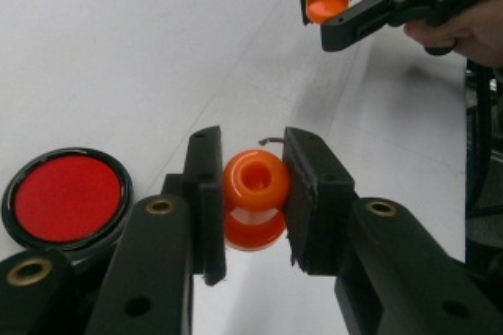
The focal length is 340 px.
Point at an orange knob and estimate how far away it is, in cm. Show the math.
Location: (254, 171)
Edges: (257, 150), (257, 248)
Apparent span = 248 − 150 = 98 px
True span ≈ 3.0 cm
Distance = focal length × true span / apparent span = 340 × 3.0 / 98 = 10.4 cm
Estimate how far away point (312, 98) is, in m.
0.280
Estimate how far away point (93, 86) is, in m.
0.252
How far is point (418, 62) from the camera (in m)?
0.332
